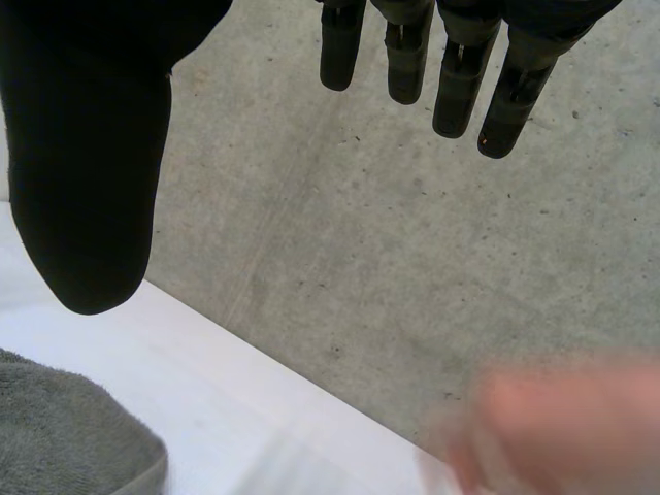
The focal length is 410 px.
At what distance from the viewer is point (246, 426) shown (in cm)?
54.3

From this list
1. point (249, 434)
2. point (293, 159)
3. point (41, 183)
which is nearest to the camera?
point (41, 183)

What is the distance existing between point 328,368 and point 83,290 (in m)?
0.551

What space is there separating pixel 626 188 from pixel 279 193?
54.8cm

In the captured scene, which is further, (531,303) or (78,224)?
(531,303)

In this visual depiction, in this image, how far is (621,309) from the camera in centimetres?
60.9

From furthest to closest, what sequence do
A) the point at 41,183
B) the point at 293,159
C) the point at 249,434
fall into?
the point at 293,159 > the point at 249,434 > the point at 41,183

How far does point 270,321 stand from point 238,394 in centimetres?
17.5

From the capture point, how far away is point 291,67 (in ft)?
2.352

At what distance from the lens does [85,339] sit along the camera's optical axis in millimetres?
555

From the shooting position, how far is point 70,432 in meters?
0.405

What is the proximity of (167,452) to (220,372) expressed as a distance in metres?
0.193

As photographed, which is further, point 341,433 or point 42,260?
point 341,433

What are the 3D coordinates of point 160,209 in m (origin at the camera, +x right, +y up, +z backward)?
(-0.328, 0.068, -0.801)

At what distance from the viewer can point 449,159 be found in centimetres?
66.0

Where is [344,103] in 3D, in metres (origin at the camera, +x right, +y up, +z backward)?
(0.032, 0.241, -0.697)

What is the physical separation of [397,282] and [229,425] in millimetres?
343

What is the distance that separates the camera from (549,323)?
635mm

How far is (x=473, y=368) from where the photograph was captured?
2.190ft

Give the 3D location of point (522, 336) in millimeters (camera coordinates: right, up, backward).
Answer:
(313, -148, -646)

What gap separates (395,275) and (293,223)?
8.00 inches

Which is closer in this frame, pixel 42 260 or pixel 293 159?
pixel 42 260

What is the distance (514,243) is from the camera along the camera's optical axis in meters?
0.642
